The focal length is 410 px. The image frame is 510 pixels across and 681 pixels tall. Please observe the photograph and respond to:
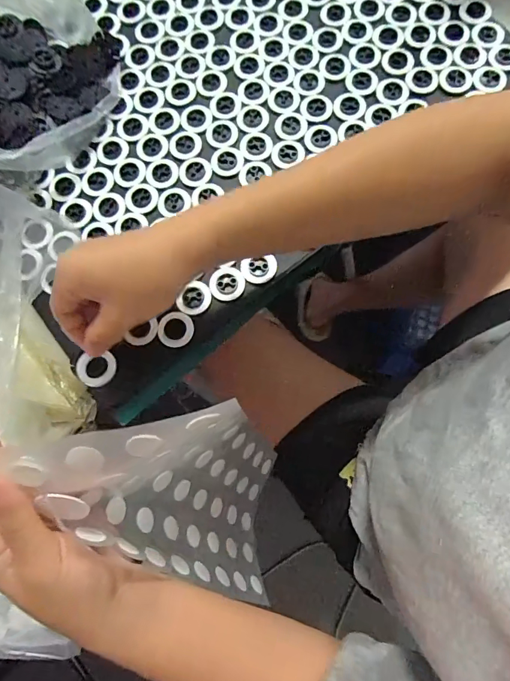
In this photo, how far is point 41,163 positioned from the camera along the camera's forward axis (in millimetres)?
346

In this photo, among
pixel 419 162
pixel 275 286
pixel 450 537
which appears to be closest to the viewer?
pixel 450 537

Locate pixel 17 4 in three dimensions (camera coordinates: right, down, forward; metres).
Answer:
(-0.204, -0.286, 0.377)

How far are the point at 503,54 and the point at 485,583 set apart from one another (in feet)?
1.466

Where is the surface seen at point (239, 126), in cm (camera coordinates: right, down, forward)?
(-1.4, -18.8, 38.0)

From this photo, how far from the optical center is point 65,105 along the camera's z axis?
0.382m

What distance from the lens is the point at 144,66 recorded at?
0.400 m

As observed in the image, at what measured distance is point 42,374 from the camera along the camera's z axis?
0.321 meters

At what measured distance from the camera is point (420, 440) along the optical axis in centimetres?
29.7

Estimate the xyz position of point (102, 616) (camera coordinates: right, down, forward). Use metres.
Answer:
(-0.084, 0.153, 0.216)

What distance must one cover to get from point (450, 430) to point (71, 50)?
45.3 centimetres

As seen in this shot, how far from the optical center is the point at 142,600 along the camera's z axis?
234 millimetres

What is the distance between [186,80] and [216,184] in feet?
0.371

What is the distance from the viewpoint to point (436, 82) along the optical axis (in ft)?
1.278

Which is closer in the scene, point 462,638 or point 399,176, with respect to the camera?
point 462,638

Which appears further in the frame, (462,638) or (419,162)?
(419,162)

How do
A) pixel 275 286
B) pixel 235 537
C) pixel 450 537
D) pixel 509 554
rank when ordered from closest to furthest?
pixel 509 554, pixel 450 537, pixel 275 286, pixel 235 537

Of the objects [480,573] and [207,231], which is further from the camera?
[207,231]

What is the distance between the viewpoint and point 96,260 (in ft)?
0.800

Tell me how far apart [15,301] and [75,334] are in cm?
9.3

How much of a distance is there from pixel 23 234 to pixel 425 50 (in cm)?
39.7

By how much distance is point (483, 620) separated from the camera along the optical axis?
180 millimetres

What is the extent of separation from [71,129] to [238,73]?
0.161 metres
